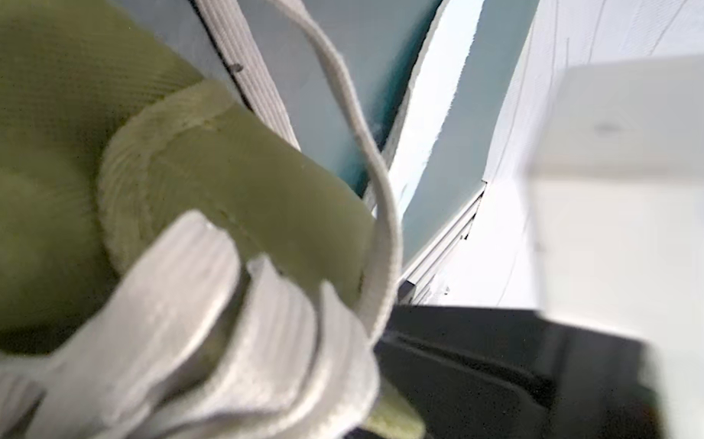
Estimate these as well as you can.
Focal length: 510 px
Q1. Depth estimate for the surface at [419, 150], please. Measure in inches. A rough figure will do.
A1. about 14 inches

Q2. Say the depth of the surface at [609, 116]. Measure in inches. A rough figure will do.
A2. about 3 inches

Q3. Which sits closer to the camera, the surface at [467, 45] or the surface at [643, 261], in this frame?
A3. the surface at [643, 261]

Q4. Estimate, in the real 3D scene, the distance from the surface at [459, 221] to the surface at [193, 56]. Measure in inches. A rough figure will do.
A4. about 20 inches

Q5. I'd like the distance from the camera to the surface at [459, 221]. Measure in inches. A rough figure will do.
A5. about 25 inches

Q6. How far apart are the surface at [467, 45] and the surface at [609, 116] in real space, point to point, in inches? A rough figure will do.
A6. about 12 inches

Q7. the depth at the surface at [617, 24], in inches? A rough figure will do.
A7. about 22 inches

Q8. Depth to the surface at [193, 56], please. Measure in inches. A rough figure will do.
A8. about 6 inches

